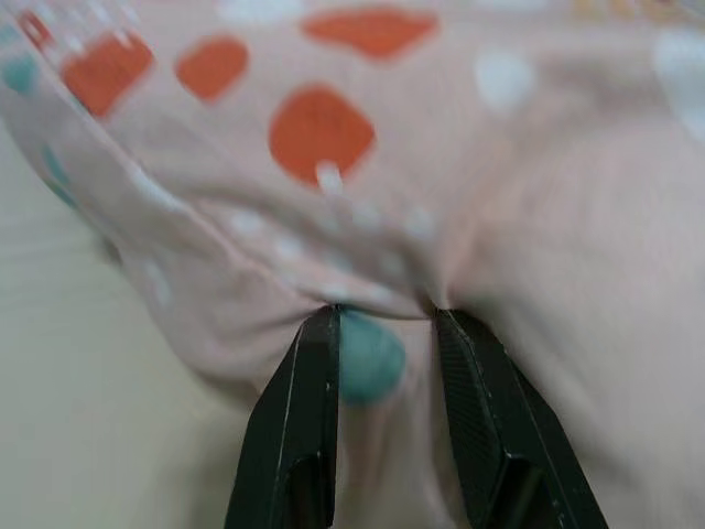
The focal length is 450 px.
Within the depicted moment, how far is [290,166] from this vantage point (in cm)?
9.7

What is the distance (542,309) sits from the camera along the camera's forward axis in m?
0.083

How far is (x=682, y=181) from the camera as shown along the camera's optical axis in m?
0.085

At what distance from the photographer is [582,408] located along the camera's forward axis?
77 millimetres

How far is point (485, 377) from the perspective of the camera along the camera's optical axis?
0.077 m

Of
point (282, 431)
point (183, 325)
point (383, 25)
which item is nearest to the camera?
point (282, 431)

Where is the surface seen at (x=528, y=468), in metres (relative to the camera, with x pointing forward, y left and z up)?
(0.066, -0.026, -0.031)

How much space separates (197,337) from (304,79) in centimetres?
7.2

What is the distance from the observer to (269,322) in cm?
10.7

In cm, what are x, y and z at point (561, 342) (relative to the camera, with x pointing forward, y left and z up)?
(8.0, -3.8, -1.5)

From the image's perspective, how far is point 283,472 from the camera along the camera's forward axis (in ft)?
0.214

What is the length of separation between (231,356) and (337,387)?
4.6cm

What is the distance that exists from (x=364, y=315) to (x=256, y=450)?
43 mm

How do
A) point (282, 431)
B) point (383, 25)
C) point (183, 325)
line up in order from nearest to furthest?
point (282, 431) → point (383, 25) → point (183, 325)

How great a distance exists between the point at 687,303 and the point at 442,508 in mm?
63

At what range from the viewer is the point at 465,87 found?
0.089m

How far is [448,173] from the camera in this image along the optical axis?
8.9 centimetres

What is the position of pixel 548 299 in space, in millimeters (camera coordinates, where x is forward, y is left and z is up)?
(83, -36, -7)

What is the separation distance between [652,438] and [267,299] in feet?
0.260

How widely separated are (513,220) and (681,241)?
0.095 feet

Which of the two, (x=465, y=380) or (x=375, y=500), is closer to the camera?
(x=465, y=380)

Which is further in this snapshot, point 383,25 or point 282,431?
point 383,25

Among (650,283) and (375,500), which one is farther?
(375,500)
